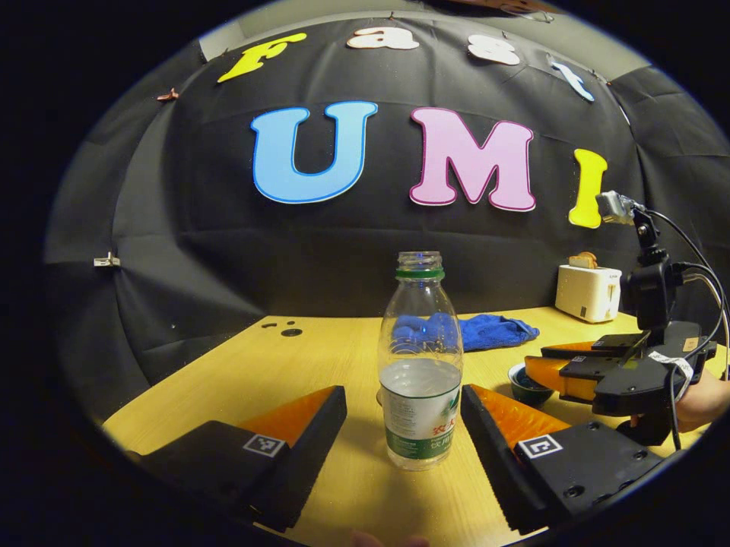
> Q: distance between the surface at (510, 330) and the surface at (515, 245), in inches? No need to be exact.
11 inches
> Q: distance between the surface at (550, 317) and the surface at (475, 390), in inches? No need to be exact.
25 inches
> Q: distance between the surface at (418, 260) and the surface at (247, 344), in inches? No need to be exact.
20 inches
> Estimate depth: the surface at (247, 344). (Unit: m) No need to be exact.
0.50 metres
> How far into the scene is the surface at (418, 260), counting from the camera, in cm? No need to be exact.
15 centimetres
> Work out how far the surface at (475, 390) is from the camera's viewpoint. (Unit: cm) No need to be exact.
12 centimetres
